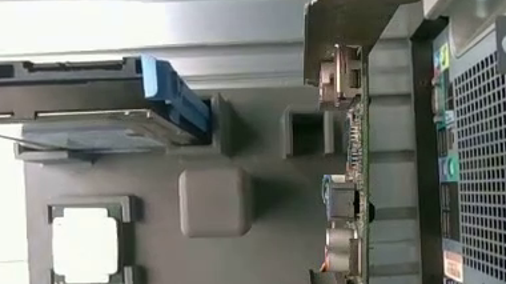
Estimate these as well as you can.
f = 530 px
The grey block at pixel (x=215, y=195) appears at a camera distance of twenty-two centimetres.
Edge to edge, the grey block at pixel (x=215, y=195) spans three centimetres.
